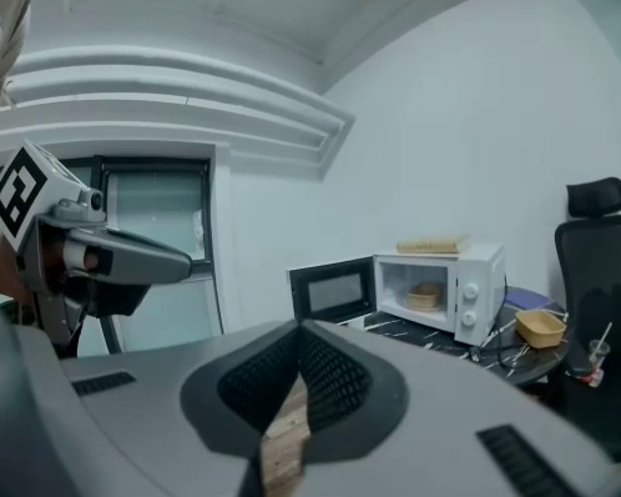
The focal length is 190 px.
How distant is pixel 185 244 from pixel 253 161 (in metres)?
0.880

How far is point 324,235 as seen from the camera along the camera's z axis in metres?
1.825

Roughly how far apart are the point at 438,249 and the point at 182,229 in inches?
64.59

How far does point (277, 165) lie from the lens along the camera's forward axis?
5.010 feet

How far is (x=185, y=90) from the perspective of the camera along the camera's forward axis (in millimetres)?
771

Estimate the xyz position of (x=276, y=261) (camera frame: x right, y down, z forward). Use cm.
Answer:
(-28.0, 11.0, 152.7)

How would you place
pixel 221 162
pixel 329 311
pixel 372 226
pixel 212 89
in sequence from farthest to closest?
pixel 372 226, pixel 221 162, pixel 212 89, pixel 329 311

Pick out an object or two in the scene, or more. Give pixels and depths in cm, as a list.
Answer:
- container [425,297]: 61.7 cm

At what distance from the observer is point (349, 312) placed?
727 millimetres

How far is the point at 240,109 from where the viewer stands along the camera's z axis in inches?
45.56

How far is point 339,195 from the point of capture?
1652mm

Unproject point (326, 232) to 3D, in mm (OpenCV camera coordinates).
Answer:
(153, -150, 1827)

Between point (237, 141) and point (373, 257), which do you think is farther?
point (237, 141)

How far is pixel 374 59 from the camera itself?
3.541 ft

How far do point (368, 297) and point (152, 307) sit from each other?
155.2cm

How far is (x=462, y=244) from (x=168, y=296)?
180.7cm

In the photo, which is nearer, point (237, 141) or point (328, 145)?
point (237, 141)

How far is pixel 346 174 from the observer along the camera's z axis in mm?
1557
